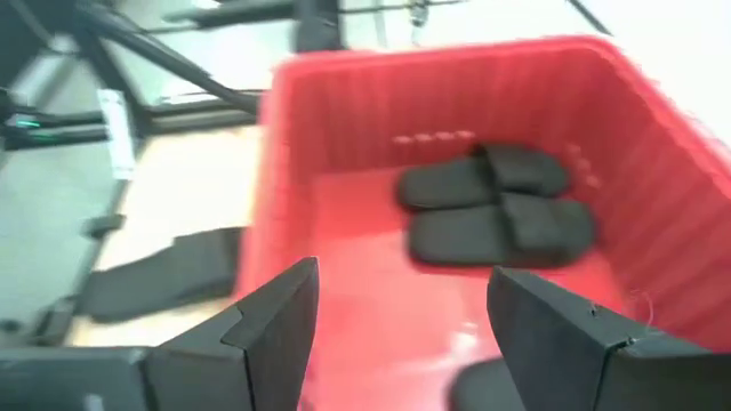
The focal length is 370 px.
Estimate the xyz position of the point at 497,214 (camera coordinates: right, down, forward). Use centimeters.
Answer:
(18.4, 1.0, 51.9)

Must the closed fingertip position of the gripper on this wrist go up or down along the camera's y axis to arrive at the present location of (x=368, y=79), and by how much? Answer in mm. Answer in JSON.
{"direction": "up", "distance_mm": 182}

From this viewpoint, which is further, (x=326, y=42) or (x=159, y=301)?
(x=326, y=42)

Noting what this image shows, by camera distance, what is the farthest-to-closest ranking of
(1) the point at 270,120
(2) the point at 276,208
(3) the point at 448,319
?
(3) the point at 448,319, (1) the point at 270,120, (2) the point at 276,208

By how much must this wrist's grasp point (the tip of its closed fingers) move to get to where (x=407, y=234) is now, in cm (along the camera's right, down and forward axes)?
(4.8, 2.1, 42.1)

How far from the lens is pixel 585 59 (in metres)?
0.467

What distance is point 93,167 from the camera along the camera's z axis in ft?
2.159

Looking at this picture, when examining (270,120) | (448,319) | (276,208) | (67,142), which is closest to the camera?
(276,208)

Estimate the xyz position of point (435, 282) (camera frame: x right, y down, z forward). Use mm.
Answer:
(92, 100, 488)

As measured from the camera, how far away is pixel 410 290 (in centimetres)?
48.3

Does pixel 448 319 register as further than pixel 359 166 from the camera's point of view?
No

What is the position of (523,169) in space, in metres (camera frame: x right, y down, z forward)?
(0.223, -0.053, 0.523)

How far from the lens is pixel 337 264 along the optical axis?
0.511 m

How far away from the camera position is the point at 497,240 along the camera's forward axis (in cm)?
49.5

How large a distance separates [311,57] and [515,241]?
0.345 meters

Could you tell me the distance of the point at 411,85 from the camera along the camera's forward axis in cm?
48.5

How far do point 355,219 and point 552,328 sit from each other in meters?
0.486

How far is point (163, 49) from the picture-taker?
60.2 cm

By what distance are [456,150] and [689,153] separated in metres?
0.289

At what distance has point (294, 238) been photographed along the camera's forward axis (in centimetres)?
40.4

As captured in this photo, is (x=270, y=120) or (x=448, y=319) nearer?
(x=270, y=120)

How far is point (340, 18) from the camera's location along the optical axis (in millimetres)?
592

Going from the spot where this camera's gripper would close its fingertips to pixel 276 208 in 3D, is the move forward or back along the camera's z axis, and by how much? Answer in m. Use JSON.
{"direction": "forward", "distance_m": 0.233}

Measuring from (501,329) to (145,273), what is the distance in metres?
0.519

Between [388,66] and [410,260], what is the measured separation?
25.6 centimetres

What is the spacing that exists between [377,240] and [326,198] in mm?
112

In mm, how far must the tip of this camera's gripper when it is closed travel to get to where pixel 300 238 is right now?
350
